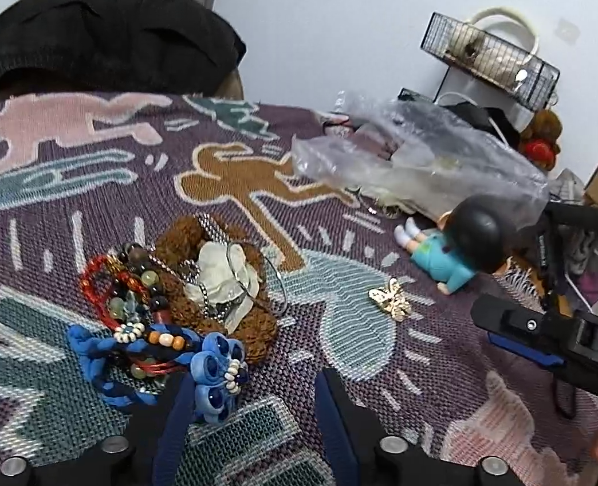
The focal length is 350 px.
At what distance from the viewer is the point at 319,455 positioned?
14.4 centimetres

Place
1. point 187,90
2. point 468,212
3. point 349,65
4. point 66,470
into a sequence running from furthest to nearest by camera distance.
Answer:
point 349,65, point 187,90, point 468,212, point 66,470

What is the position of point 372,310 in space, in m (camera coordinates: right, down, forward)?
(0.051, 0.046, 0.237)

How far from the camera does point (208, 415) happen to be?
12.2cm

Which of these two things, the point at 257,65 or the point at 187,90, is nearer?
the point at 187,90

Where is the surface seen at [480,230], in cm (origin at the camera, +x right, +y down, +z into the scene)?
(14.2, -1.4, 25.1)

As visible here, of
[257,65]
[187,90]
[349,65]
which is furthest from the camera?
[257,65]

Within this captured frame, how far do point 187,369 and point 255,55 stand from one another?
139.8 cm

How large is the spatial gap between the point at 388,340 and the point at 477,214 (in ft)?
0.410

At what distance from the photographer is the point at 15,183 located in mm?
219

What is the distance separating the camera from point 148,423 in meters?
0.073

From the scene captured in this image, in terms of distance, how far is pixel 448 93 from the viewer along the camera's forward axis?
753 millimetres

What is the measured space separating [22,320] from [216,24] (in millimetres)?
622

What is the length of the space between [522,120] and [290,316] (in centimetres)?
72.9

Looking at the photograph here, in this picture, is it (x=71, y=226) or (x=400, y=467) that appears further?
(x=71, y=226)

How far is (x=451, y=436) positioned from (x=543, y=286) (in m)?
0.252

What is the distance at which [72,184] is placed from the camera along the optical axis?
238 millimetres

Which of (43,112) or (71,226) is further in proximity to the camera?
(43,112)

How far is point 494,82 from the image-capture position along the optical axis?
1.841 ft

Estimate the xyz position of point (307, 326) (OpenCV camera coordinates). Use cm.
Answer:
(0.5, 4.9, 20.7)

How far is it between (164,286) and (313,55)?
1.107 meters

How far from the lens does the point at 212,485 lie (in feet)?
0.385

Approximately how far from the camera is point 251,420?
0.148 metres
